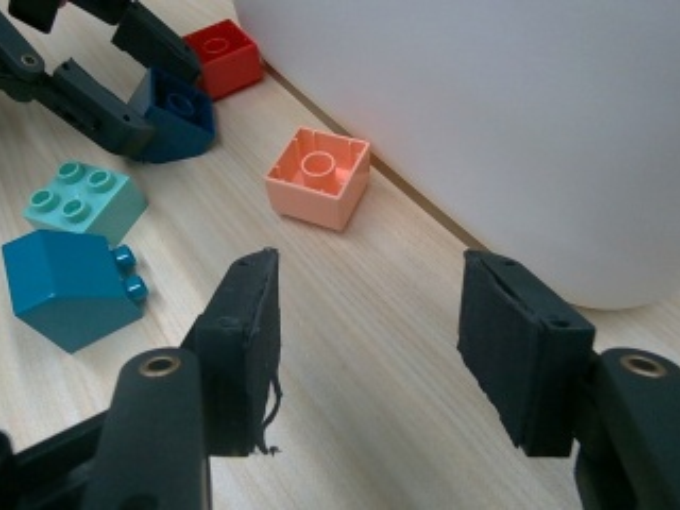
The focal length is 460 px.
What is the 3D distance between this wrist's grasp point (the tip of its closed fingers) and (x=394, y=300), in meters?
0.058

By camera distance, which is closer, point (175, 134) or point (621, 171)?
point (621, 171)

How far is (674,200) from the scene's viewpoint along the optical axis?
10.7 centimetres

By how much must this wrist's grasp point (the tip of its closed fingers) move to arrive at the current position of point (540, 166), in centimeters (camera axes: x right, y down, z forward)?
(4.7, -3.0, 1.0)

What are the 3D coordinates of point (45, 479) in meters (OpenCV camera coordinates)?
(-0.040, 0.030, 0.061)

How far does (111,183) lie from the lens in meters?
0.183

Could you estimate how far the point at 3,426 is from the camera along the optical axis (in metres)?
0.150

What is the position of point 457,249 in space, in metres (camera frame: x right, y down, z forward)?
(0.045, -0.002, 0.179)

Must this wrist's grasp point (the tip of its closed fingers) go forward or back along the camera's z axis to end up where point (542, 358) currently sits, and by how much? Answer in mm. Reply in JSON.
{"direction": "back", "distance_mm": 42}

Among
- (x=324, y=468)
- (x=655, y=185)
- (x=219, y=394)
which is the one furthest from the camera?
(x=324, y=468)

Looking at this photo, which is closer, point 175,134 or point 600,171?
point 600,171

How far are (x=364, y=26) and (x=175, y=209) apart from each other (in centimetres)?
10.9

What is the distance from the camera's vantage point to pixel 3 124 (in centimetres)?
24.0

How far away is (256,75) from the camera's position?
0.239 metres

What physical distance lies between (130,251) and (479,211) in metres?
0.129

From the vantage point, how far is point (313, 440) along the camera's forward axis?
0.142 metres

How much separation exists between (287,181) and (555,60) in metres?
0.108

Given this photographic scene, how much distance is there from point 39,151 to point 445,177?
19.9 cm

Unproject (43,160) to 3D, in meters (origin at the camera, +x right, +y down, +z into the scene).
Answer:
(-0.145, -0.046, 0.222)

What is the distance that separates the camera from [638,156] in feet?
0.336

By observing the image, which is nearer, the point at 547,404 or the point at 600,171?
the point at 547,404

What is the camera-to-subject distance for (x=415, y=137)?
0.530 ft

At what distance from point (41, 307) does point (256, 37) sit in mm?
160

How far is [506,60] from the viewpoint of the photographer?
0.363 ft

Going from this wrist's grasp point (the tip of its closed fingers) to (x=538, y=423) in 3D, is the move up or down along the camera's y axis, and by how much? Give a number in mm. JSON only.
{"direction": "down", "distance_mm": 21}

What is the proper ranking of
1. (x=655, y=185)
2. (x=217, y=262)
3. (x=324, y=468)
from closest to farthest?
(x=655, y=185) → (x=324, y=468) → (x=217, y=262)

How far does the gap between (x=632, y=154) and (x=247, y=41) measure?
7.49 inches
